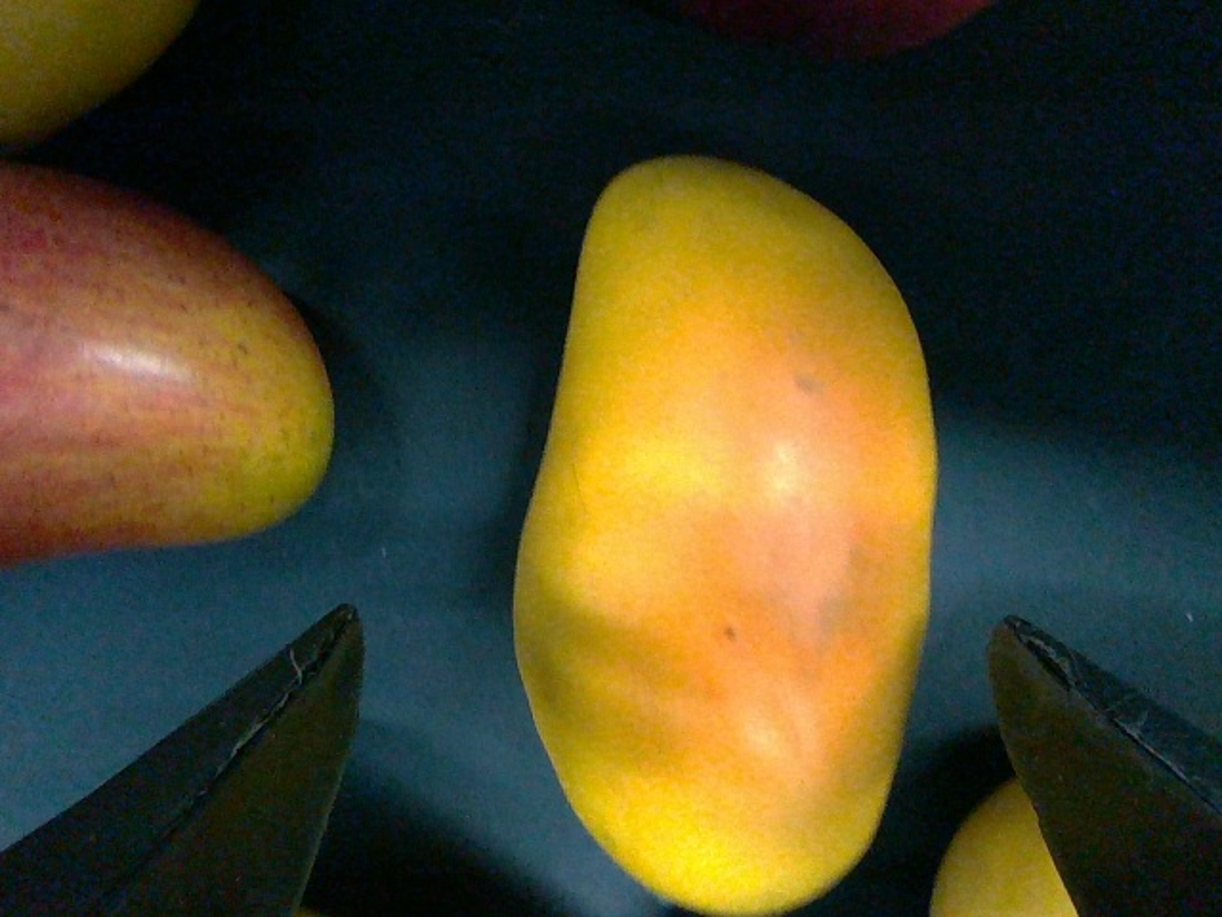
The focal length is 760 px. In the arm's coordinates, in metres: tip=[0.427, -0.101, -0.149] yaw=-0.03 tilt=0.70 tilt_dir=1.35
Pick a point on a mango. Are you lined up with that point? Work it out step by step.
Mango: at (726, 480)
Spot straight below the gripper: (670, 638)
Offset right in the image ≈ 0.005 m
Offset up in the image ≈ 0.020 m
Image right, in the arm's axes = (cos(yaw), sin(yaw)) = (cos(-0.03), sin(-0.03)) = (1.000, -0.030)
Image up, in the arm's axes = (-sin(yaw), cos(yaw)) = (0.030, 1.000)
Move = offset right * image right + offset up * image up = 0.005 * (1.000, -0.030) + 0.020 * (0.030, 1.000) = (0.006, 0.020) m
Goal = tip + move = (0.427, -0.101) + (0.006, 0.020) = (0.433, -0.081) m
Distance to move = sqrt(0.006^2 + 0.020^2) = 0.021 m
Lined up (within 0.02 m)? 0.021 >= 0.02, so no
